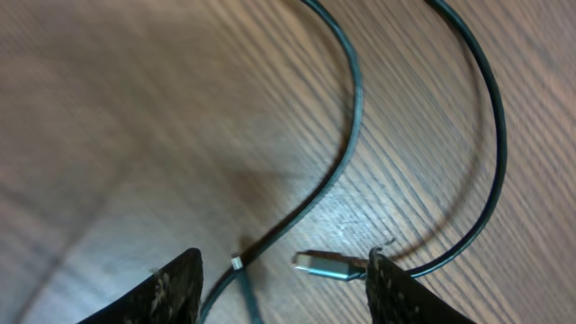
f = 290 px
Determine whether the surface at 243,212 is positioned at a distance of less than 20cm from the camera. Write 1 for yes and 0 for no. 1
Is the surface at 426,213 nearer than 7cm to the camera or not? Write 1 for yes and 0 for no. 0
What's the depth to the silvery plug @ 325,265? Roughly 16.3cm from the viewpoint.
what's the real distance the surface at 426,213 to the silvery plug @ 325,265 approx 7.0cm
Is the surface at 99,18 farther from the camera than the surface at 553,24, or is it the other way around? The farther one is the surface at 553,24.
